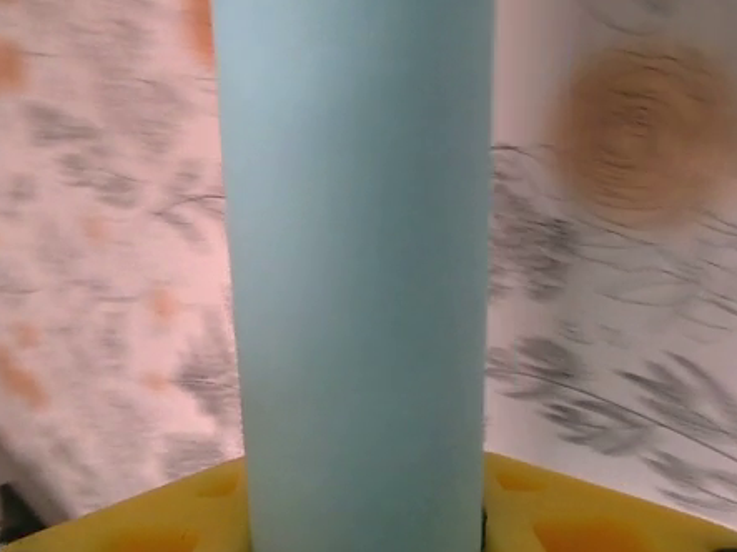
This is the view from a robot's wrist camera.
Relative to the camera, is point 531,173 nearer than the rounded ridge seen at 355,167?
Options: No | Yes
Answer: No
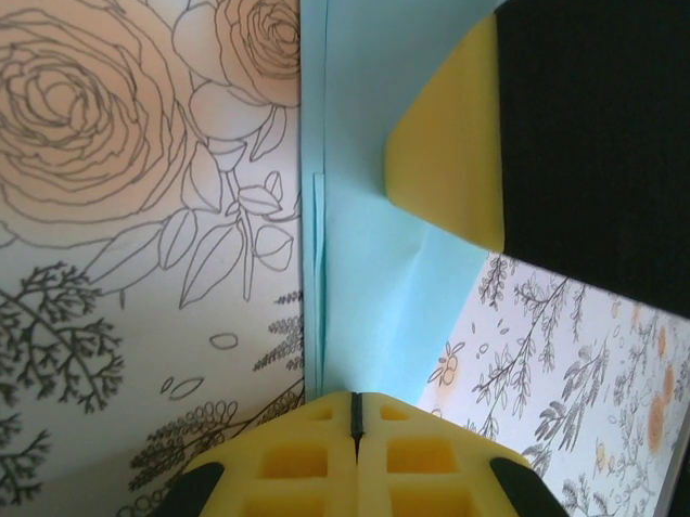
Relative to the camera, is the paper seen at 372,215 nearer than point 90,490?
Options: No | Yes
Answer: No
